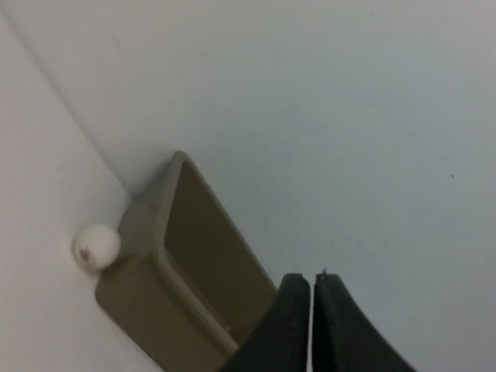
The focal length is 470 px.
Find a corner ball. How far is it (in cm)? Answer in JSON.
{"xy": [96, 247], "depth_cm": 43.1}
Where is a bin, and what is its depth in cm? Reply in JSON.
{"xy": [158, 243], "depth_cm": 40.8}
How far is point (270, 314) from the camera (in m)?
0.093
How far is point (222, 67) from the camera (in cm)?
53.5
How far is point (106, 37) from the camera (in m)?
0.510
